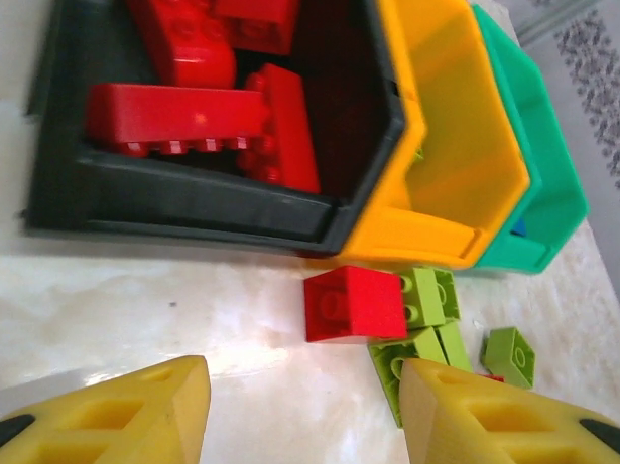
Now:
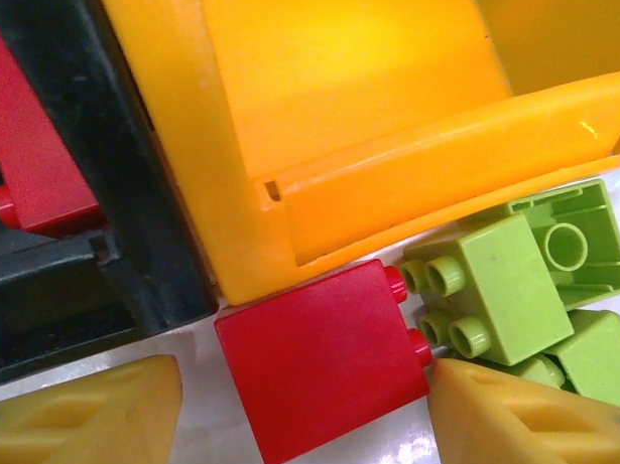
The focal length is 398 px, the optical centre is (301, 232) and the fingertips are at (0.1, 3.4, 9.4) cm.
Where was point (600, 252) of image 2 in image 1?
[449, 301]
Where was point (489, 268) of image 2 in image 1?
[422, 285]
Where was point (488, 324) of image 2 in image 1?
[419, 308]
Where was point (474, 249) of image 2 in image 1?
[418, 274]
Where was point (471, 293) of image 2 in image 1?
[414, 294]
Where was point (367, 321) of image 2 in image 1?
[392, 290]
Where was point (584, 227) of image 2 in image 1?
[445, 290]
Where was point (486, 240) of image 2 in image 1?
[422, 272]
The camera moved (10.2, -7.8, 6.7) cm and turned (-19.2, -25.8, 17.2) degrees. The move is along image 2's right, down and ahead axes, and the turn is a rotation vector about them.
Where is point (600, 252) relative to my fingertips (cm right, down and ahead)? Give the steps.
Same point in image 1: (449, 301)
Lens distortion: small
With the camera's turn undone = (449, 301) rotated by (19.2, 25.8, -17.2) degrees = (719, 66)
Disparity in y = 66 - 252 = -186 px
Pixels from centre = 66 - 232 = -166 px
Depth = (focal length * move down - pixels from centre * move ahead) / disparity = (398 * (-7.8) - (-166) * 6.7) / (-186) = (-3104.4 - (-1112.2)) / (-186) = -1992.2 / (-186) = 10.7 cm
Right of the camera = (x - centre x) * depth / focal length = (600 - 301) * 10.7 / 398 = 8.0 cm
Down from the camera = (y - centre y) * depth / focal length = (252 - 232) * 10.7 / 398 = 0.5 cm
Offset = (right, down, depth) - fingertips = (8.0, 0.5, 10.7) - (0.1, 3.4, 9.4) = (7.9, -2.9, 1.3) cm
Between the fingers? no
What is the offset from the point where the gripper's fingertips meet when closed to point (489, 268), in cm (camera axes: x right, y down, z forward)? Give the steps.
Same point in image 1: (422, 285)
Lens distortion: small
With the camera's turn undone = (422, 285) rotated by (19.2, 25.8, -17.2) degrees = (668, 59)
Disparity in y = 59 - 268 = -209 px
Pixels from centre = 59 - 232 = -173 px
Depth = (focal length * move down - pixels from centre * move ahead) / disparity = (398 * (-7.8) - (-173) * 6.7) / (-209) = (-3104.4 - (-1159.1)) / (-209) = -1945.3 / (-209) = 9.3 cm
Right of the camera = (x - centre x) * depth / focal length = (489 - 301) * 9.3 / 398 = 4.4 cm
Down from the camera = (y - centre y) * depth / focal length = (268 - 232) * 9.3 / 398 = 0.8 cm
Offset = (right, down, depth) - fingertips = (4.4, 0.8, 9.3) - (0.1, 3.4, 9.4) = (4.3, -2.6, -0.1) cm
Between the fingers? no
